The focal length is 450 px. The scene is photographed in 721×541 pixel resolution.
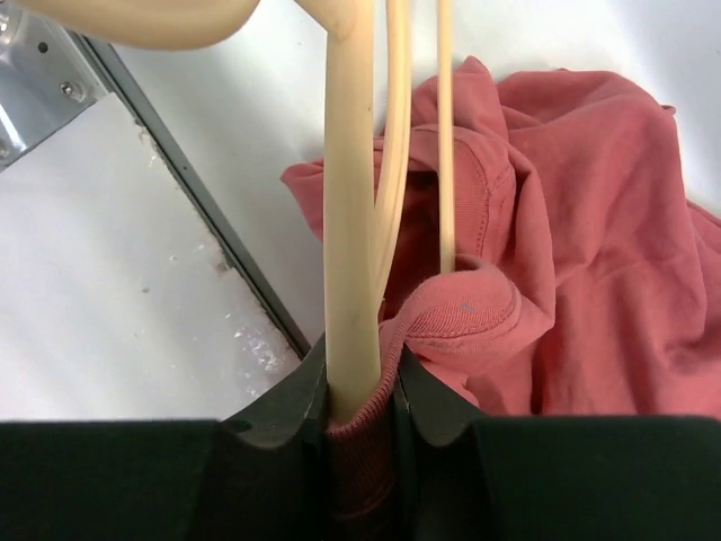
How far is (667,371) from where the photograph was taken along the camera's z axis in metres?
0.220

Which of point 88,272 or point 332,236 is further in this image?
point 88,272

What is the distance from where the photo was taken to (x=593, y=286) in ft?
0.784

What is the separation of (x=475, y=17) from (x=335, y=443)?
0.865ft

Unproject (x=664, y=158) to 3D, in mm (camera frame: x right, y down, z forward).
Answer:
(135, -54, 201)

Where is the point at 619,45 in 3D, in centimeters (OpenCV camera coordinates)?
(15.0, -13.8, 26.2)

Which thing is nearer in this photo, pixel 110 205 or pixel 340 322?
pixel 340 322

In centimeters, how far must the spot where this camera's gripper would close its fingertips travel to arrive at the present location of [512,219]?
10.0

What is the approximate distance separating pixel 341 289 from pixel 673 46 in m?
0.285

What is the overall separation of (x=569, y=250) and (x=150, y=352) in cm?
25.9

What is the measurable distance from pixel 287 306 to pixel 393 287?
0.256 feet

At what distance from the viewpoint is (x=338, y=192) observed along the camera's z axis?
99 millimetres

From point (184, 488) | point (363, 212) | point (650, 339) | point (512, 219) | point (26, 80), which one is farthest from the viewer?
point (26, 80)

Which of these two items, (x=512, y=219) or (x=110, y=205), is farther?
(x=110, y=205)

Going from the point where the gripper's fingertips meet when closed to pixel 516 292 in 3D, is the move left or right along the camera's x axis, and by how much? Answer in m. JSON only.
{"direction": "right", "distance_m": 0.054}

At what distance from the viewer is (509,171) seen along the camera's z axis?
0.201 meters

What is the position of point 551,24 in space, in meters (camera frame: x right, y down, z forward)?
(0.109, -0.150, 0.260)

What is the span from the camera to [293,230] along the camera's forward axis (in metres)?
0.279

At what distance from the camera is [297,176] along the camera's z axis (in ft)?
0.770

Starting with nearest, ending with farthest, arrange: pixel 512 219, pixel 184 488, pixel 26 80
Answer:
1. pixel 184 488
2. pixel 512 219
3. pixel 26 80

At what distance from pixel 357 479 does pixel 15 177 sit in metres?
0.301

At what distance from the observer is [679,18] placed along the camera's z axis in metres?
0.260

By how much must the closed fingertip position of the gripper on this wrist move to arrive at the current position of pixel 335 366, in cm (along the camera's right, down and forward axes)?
(-0.5, -0.1, -4.8)

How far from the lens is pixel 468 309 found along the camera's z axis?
144 millimetres

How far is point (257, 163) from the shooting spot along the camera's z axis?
27.4 cm

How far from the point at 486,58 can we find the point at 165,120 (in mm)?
199

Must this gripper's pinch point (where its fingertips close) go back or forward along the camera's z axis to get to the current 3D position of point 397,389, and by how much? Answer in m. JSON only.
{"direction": "back", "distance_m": 0.054}
